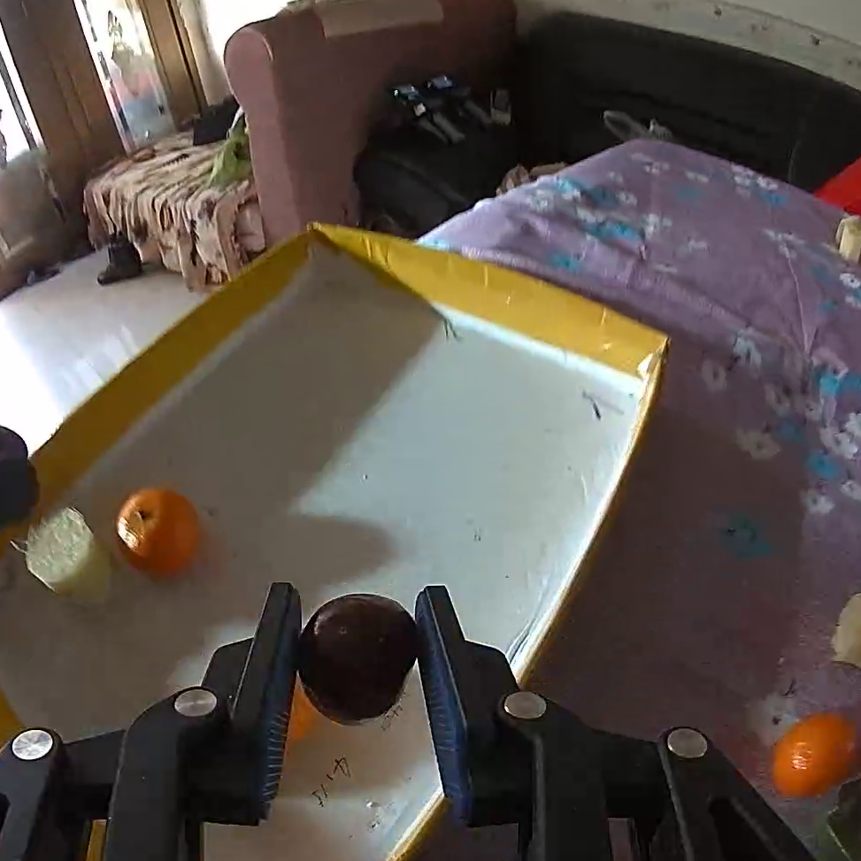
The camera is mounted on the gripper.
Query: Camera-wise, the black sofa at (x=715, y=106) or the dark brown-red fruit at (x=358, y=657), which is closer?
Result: The dark brown-red fruit.
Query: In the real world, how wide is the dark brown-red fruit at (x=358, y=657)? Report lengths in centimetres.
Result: 2.3cm.
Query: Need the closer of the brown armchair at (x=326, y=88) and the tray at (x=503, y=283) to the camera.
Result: The tray.
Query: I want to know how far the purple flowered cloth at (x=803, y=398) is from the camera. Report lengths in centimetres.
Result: 22.7cm.
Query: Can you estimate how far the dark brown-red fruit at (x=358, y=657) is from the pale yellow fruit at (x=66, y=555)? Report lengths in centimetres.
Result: 15.5cm.
